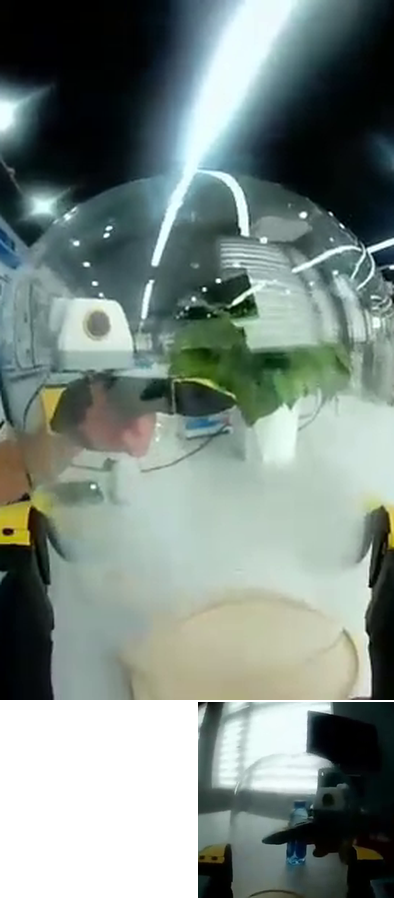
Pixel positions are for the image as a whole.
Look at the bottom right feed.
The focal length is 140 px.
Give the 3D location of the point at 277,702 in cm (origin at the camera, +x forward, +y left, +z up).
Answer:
(152.2, 23.2, 129.2)

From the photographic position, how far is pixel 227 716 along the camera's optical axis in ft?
6.109

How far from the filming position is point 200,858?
0.078 m

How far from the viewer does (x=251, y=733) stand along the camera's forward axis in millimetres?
1691

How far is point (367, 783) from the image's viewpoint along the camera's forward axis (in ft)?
3.777

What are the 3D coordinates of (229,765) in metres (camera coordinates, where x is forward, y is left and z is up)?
(1.851, 0.992, 0.499)

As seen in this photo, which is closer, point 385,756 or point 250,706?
point 385,756

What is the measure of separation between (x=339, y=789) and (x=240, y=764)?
178.2cm

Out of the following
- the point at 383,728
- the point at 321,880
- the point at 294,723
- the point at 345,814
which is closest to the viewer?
the point at 345,814

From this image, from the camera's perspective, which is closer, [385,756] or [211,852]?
[211,852]

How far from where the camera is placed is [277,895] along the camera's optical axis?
0.259 meters

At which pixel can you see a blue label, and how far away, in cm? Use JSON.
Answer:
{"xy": [298, 850], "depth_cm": 43.5}

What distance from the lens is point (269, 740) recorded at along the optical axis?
62.91 inches

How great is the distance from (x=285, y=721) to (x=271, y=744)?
0.339m

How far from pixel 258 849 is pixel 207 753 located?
232.9 cm

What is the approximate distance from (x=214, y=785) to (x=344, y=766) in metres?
1.950

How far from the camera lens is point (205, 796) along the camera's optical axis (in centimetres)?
205.6

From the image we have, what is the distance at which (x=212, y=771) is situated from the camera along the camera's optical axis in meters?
1.995
